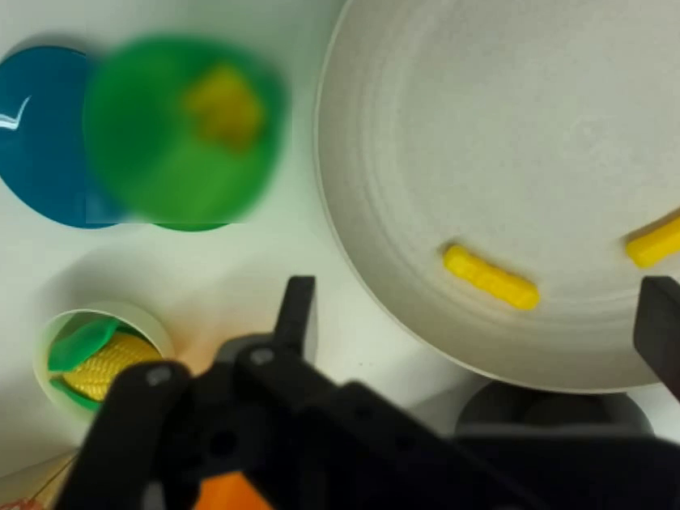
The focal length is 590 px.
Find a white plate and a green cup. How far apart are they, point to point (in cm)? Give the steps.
White plate: pixel (588, 71), depth ≈ 26.9 cm
Green cup: pixel (184, 180), depth ≈ 26.3 cm
Gap in the image plane ≈ 18.7 cm
Depth gap = 26.9 − 26.3 = 0.6 cm
Distance = √(gap in the image plane² + depth gap²) = √(18.7² + 0.6²) = 18.7 cm
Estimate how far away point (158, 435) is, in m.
0.093
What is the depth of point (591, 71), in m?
0.269
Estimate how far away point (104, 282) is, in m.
0.353
